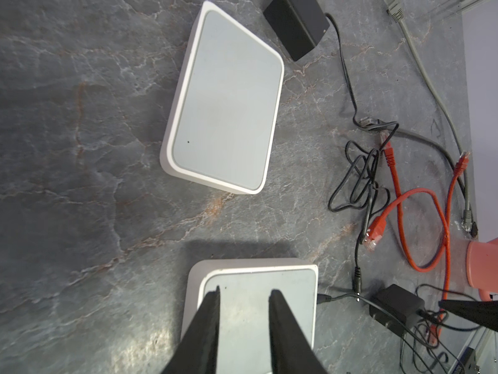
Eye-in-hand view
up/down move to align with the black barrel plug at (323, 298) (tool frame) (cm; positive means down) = 10.0
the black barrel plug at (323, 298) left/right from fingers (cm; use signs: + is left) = -8.3
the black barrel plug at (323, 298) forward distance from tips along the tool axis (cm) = 7.6
